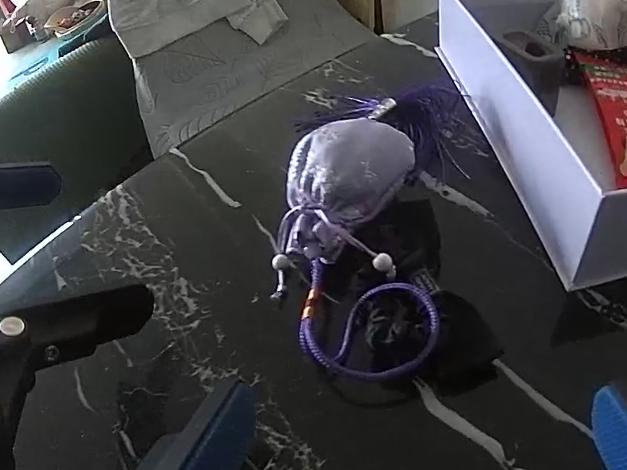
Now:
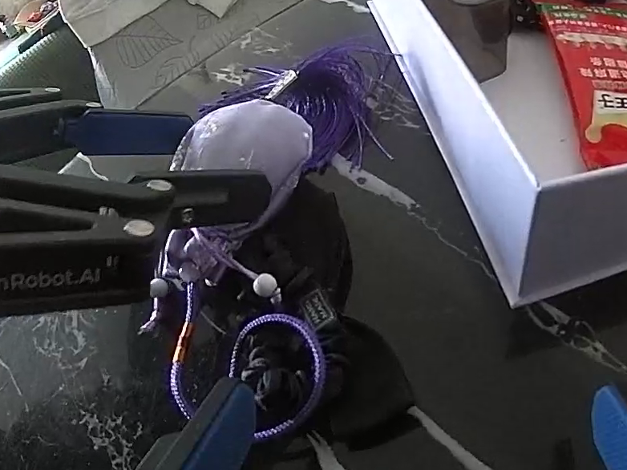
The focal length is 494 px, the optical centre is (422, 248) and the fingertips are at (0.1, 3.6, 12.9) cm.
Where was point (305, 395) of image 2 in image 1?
[424, 342]
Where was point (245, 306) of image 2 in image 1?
[362, 279]
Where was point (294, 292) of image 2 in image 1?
[407, 269]
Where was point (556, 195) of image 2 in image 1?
[614, 202]
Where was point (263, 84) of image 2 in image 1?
[353, 108]
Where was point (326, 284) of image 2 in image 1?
[429, 265]
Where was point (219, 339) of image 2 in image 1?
[331, 306]
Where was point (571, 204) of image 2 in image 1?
[622, 212]
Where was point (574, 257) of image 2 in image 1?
[617, 255]
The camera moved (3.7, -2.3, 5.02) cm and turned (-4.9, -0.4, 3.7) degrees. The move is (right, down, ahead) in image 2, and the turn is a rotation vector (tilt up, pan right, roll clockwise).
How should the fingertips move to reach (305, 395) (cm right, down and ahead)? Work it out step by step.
In image 1: (424, 342)
Lens distortion: small
With the camera's turn undone = (424, 342) rotated by (4.9, 0.4, -3.7) degrees = (432, 298)
Shift in x = 432 - 305 = 127 px
Pixels from centre = 432 - 422 = 10 px
Depth = (focal length × move right - pixels from centre × move ahead) / shift = (494 × 3.7 - 10 × 5.02) / 127 = (1827.8 - 50.2) / 127 = 1777.6 / 127 = 14.0 cm
Right of the camera ≈ -3.5 cm
Down from the camera ≈ 4.4 cm
From the fingertips = (right, down, depth) - fingertips = (-3.5, 4.4, 14.0) - (0.1, 3.6, 12.9) = (-3.6, 0.8, 1.1) cm
Between the fingers? maybe
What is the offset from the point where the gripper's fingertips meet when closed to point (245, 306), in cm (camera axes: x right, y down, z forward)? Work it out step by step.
In image 1: (362, 279)
Lens distortion: too large to triangulate
Depth by eye ≈ 16.0 cm
Right of the camera ≈ -6.0 cm
Down from the camera ≈ 2.0 cm
From the fingertips = (right, down, depth) - fingertips = (-6.0, 2.0, 16.0) - (0.1, 3.6, 12.9) = (-6.1, -1.6, 3.1) cm
Between the fingers? no
